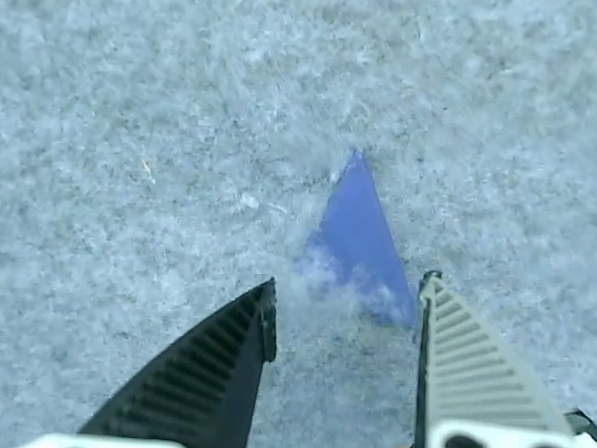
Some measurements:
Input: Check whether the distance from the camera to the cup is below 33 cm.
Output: not in view
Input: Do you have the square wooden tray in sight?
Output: no
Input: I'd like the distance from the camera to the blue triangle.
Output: approximately 15.4 cm
